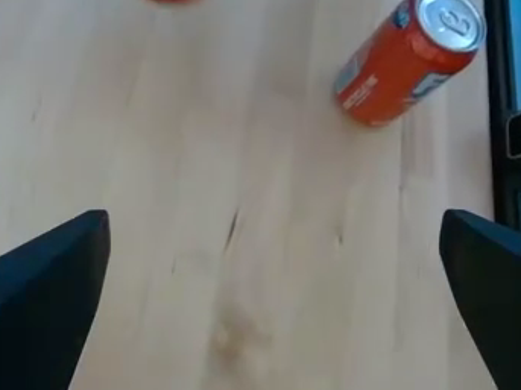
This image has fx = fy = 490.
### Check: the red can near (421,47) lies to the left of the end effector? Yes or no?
no

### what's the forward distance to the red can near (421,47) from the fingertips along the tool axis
approximately 241 mm

